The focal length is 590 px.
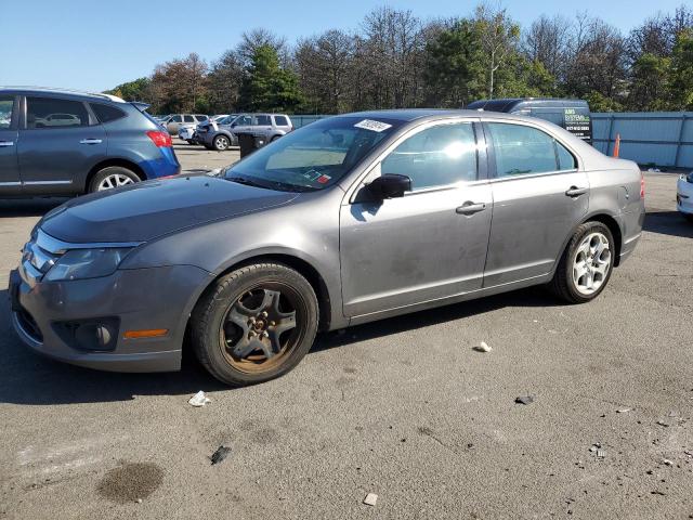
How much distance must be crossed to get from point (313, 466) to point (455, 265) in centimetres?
192

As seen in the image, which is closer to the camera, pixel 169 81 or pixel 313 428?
pixel 313 428

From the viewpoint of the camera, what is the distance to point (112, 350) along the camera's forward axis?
3119 millimetres

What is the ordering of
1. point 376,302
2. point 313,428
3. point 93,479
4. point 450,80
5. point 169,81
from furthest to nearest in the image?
point 169,81
point 450,80
point 376,302
point 313,428
point 93,479

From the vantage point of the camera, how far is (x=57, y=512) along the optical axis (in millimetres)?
2385

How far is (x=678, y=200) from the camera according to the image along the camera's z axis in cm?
927

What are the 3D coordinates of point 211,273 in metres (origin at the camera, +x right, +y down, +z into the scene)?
(-0.73, 0.07, 3.19)

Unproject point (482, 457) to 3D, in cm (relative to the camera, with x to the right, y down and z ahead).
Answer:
(66, 96, 286)

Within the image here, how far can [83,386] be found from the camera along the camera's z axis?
3.43 m

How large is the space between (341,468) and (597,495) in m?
1.15

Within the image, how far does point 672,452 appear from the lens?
9.68 ft

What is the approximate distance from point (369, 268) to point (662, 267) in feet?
14.2

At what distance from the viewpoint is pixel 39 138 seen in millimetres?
7930

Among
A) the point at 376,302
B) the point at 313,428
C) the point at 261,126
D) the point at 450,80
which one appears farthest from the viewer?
the point at 450,80

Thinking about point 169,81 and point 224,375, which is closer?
point 224,375

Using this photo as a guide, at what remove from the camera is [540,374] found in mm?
3807

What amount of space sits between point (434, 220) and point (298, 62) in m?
59.9

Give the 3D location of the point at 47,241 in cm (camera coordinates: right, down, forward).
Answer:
(-172, -11, 336)

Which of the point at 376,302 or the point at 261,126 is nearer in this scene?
the point at 376,302

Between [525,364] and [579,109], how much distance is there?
11436mm

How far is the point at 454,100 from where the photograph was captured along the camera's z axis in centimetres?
4141

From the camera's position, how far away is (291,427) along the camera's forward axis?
3.09 meters

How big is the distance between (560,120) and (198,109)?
221 ft
